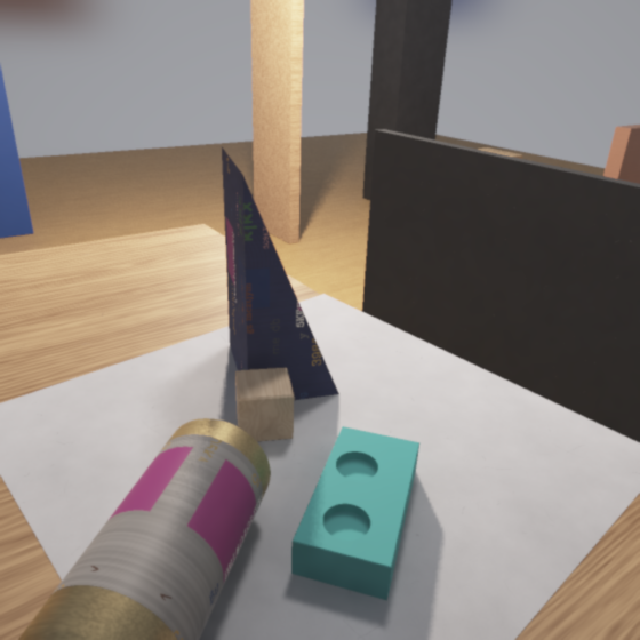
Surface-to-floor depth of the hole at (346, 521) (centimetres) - 0.6 centimeters
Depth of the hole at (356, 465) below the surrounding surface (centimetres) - 0.6 centimeters
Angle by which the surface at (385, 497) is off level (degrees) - 0°
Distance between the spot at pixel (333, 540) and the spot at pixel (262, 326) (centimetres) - 16.8 centimeters
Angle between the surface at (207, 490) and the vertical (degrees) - 60°
